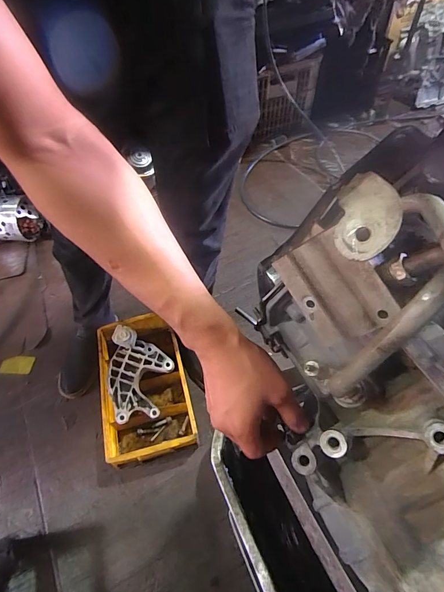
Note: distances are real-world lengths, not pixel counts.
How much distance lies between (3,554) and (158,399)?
1.432 feet

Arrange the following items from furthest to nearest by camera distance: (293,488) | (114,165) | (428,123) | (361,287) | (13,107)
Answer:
(428,123), (293,488), (114,165), (13,107), (361,287)

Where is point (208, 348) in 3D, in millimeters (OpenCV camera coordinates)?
(-14, 49, 332)

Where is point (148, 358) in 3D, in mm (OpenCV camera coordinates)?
(-181, 150, 855)

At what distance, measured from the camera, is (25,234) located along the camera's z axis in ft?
3.867

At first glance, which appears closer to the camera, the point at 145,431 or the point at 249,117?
the point at 249,117

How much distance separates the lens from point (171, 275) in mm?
327

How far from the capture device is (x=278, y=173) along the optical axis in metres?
1.388

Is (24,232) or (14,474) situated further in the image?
(24,232)

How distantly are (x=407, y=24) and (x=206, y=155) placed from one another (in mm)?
1529

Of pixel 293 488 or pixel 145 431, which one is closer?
pixel 293 488

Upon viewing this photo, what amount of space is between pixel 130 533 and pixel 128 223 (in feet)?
2.356

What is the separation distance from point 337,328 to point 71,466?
31.39 inches

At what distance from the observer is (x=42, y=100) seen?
274 millimetres

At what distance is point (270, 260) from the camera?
1.131ft

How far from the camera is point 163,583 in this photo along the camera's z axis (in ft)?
2.290

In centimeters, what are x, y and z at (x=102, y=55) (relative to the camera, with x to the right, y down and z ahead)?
(-15.2, -30.5, 43.5)

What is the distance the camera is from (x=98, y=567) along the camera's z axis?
0.720m

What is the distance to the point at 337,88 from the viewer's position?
1444mm

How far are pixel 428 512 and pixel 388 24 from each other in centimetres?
183.4

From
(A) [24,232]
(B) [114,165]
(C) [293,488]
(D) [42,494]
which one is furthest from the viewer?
(A) [24,232]

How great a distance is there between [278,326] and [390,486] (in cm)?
15.8

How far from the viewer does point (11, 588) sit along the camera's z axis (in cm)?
71.0
